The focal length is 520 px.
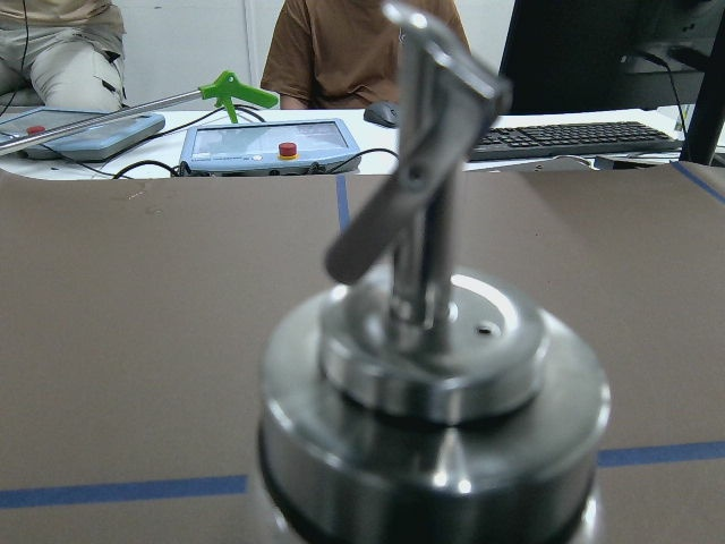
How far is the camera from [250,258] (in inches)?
17.02

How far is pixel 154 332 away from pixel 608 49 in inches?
25.93

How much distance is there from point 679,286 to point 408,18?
0.372 m

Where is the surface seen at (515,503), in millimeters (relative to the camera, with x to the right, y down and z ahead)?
(42, 64, 143)

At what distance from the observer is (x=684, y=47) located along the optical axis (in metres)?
0.716

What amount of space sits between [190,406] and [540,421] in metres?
0.205

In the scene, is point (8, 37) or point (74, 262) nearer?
point (74, 262)

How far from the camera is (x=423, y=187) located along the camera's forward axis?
136mm

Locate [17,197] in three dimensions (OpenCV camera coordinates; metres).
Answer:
(-0.348, -0.073, 0.525)

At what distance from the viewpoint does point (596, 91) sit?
0.717 meters

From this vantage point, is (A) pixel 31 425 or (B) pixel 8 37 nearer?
(A) pixel 31 425

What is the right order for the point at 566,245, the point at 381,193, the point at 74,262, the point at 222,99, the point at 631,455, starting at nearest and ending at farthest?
the point at 381,193
the point at 631,455
the point at 74,262
the point at 566,245
the point at 222,99

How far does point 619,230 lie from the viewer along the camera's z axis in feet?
1.608

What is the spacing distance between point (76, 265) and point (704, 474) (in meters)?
0.442

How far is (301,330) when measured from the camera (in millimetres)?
181

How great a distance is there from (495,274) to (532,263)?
0.132 feet

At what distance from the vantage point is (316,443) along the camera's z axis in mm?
150

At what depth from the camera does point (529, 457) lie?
0.477 ft

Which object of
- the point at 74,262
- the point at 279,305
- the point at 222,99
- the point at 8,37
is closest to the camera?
the point at 279,305

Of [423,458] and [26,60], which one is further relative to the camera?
[26,60]

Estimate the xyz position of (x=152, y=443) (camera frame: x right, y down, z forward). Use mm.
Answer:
(-109, 89, 269)

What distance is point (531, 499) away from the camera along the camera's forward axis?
0.145 metres

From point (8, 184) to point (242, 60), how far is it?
195.6 centimetres
